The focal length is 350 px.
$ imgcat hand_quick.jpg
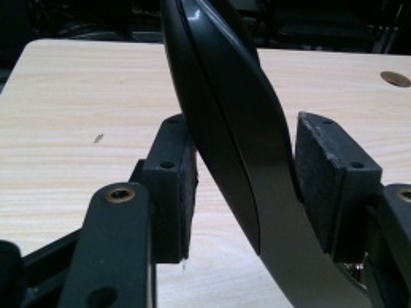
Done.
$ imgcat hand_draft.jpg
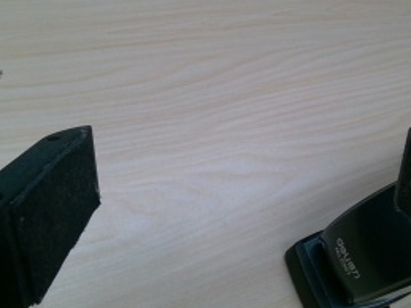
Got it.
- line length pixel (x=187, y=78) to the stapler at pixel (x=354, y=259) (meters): 0.20
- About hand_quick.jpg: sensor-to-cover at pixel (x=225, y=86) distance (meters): 0.08
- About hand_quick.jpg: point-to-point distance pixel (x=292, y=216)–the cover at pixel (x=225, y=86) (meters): 0.04
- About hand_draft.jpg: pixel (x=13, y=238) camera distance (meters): 0.07
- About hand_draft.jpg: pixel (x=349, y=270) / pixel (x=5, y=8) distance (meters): 0.35
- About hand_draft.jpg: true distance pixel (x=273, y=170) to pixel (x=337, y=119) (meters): 0.09
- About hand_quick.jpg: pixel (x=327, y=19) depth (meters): 1.24
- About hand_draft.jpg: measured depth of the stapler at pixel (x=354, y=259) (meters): 0.17
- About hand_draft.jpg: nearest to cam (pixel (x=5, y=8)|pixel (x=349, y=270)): pixel (x=349, y=270)
